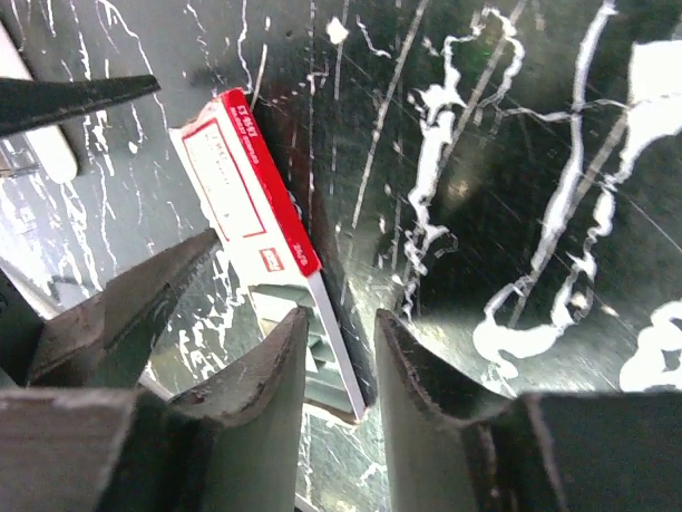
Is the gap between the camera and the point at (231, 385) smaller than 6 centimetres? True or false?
false
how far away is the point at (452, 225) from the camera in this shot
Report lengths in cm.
12.4
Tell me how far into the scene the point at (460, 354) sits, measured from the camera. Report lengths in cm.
14.2
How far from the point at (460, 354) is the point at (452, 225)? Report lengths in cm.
4.5
